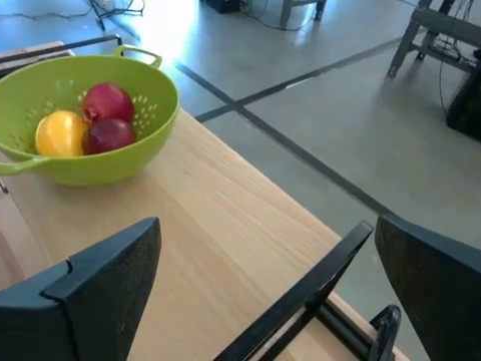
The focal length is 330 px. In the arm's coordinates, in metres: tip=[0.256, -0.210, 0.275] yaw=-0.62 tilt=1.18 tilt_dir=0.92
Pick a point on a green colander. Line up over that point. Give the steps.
Green colander: at (112, 170)
Going straight down, the gripper lands at: (249, 350)
Offset right in the picture ~ -0.104 m
Offset up in the picture ~ 0.115 m
Picture right, in the arm's axes = (cos(yaw), sin(yaw)) = (cos(-0.62), sin(-0.62)) = (0.814, -0.581)
Picture up, in the arm's axes = (-sin(yaw), cos(yaw)) = (0.581, 0.814)
Move = offset right * picture right + offset up * picture up = -0.104 * (0.814, -0.581) + 0.115 * (0.581, 0.814) = (-0.018, 0.154) m
Target = tip + move = (0.256, -0.210) + (-0.018, 0.154) = (0.238, -0.056) m
Length of the move = sqrt((-0.018)**2 + 0.154**2) = 0.155 m
Lined up before moving (within 0.02 m)? 0.155 >= 0.02, so no
